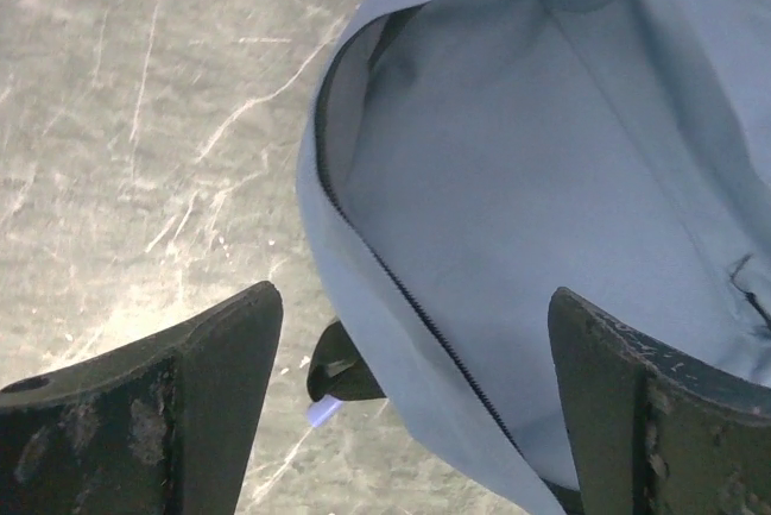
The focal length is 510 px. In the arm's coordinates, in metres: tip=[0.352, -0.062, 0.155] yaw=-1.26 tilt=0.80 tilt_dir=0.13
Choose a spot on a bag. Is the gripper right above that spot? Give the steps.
Bag: at (626, 123)
Spot straight below the gripper: (382, 244)
Error right in the image ~ 0.139 m
Error up in the image ~ 0.066 m
Image right, in the arm's axes = (cos(yaw), sin(yaw)) = (cos(-1.26), sin(-1.26)) = (0.306, -0.952)
Image up, in the arm's axes = (-sin(yaw), cos(yaw)) = (0.952, 0.306)
Move = error right * image right + error up * image up = 0.139 * (0.306, -0.952) + 0.066 * (0.952, 0.306) = (0.105, -0.112) m
New position = tip + move = (0.352, -0.062) + (0.105, -0.112) = (0.457, -0.174) m
Distance to move = sqrt(0.105**2 + (-0.112)**2) = 0.154 m
Lined up (within 0.02 m)? 0.154 >= 0.02, so no
